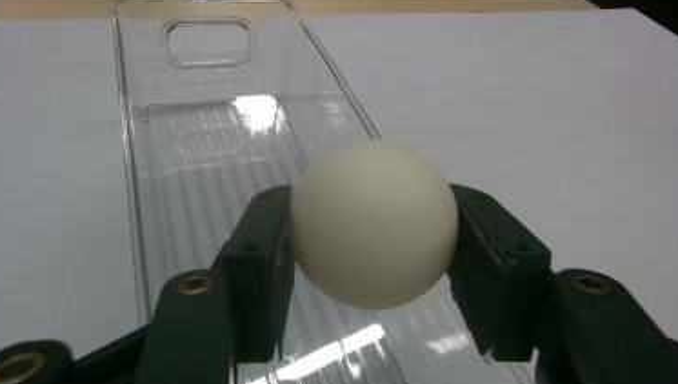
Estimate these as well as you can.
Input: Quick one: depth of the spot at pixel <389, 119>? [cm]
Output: 30.2 centimeters
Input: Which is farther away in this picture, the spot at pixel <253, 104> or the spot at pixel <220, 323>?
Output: the spot at pixel <253, 104>
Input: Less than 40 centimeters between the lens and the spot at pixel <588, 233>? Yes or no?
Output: yes
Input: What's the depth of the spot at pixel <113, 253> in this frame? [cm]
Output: 19.1 centimeters
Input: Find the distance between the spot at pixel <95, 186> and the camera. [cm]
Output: 21.3 centimeters
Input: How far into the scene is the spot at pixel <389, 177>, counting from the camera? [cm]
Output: 7.1 centimeters
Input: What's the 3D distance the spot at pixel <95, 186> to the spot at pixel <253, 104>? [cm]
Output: 11.5 centimeters
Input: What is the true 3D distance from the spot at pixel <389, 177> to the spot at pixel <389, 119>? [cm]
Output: 23.9 centimeters
